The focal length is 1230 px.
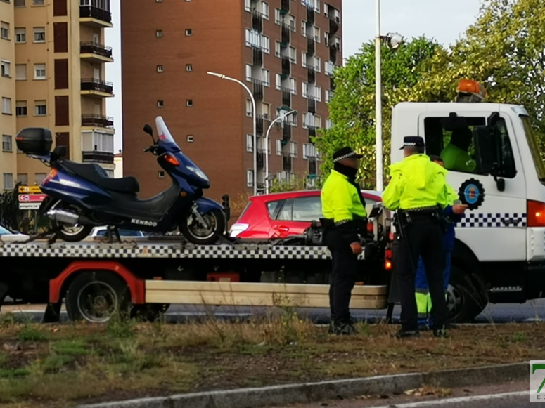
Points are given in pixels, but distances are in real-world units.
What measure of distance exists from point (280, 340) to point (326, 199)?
1705 millimetres

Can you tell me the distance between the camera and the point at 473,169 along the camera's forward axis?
13.3 m

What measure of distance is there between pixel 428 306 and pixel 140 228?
12.4ft

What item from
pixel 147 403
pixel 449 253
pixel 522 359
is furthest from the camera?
pixel 449 253

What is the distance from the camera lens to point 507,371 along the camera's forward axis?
9891mm

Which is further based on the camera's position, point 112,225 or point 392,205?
point 112,225

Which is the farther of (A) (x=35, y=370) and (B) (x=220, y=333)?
(B) (x=220, y=333)

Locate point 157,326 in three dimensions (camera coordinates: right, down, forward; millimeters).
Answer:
(-1136, 1220, 12138)

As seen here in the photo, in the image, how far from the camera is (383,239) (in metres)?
13.4

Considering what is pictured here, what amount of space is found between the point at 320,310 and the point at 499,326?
16.4 feet

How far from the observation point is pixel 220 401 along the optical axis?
28.0ft

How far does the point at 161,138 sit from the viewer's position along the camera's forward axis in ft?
47.9

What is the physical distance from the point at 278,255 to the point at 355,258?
1.46 meters

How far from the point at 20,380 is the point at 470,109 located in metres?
6.29

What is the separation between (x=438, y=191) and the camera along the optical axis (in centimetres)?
1192

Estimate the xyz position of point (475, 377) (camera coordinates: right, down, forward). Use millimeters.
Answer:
(1584, 1359, 9648)

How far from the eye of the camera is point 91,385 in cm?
893

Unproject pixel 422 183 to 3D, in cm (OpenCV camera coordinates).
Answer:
(145, -20, 1188)

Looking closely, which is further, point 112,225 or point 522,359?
point 112,225

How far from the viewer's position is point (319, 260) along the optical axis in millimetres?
13574

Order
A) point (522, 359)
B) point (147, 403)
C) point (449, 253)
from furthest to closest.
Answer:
point (449, 253) → point (522, 359) → point (147, 403)

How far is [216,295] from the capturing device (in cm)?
1371

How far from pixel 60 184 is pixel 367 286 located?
12.5 ft
